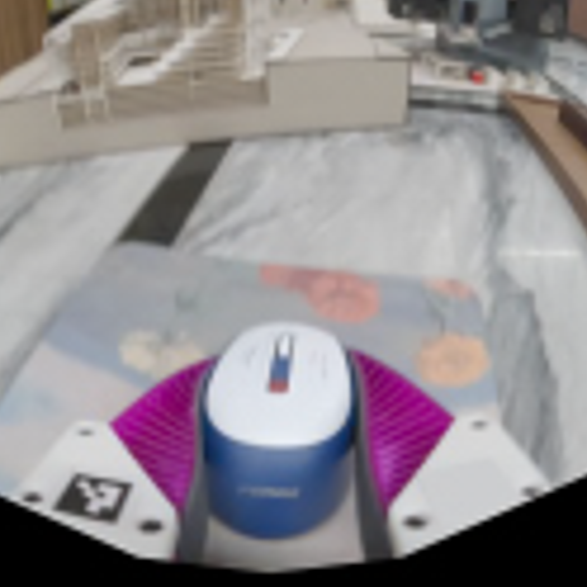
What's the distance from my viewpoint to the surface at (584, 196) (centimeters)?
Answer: approximately 30.4 centimeters
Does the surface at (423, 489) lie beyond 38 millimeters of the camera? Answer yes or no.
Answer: yes
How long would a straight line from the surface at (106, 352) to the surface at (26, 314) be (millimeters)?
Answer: approximately 74 millimeters
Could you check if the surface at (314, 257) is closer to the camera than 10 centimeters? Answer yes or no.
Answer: no
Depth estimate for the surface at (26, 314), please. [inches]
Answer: approximately 9.3 inches
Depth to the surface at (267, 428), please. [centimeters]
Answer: approximately 11.9 centimeters
